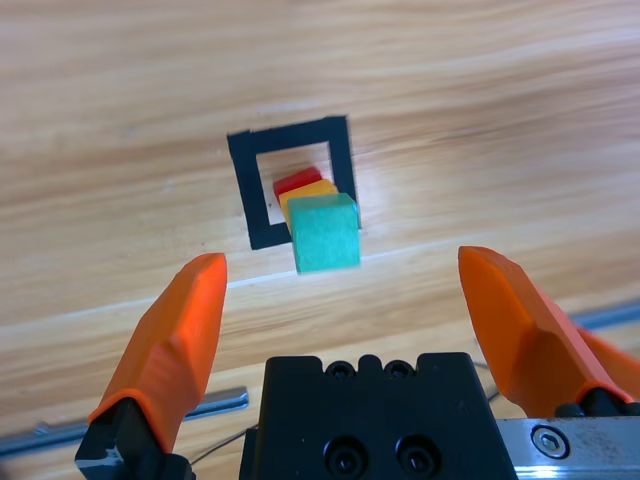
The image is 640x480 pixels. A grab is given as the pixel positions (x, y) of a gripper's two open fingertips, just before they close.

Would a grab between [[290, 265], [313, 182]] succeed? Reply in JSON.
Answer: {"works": true}

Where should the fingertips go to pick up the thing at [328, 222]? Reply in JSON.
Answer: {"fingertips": [[273, 233], [365, 220]]}

